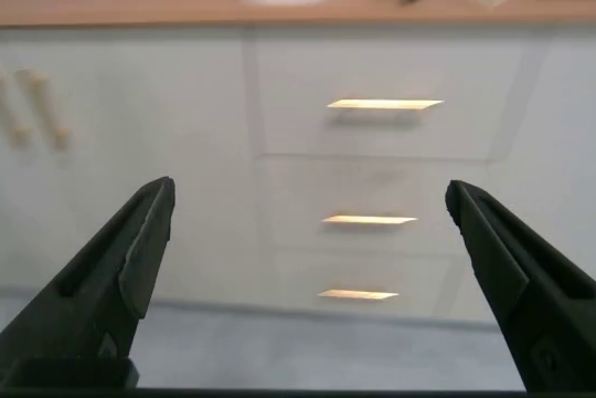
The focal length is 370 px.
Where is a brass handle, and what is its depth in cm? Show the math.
Pixel: (34, 81)
Edges: (28, 69), (65, 143)
Apparent span = √((65 − 28)² + (143 − 69)²) = 83 px
True span ≈ 13.3 cm
Distance from the camera = focal length × true span ÷ apparent span = 370 × 13.3 ÷ 83 = 59.3 cm
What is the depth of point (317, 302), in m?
0.863
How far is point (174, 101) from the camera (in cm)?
58.6
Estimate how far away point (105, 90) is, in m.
0.587
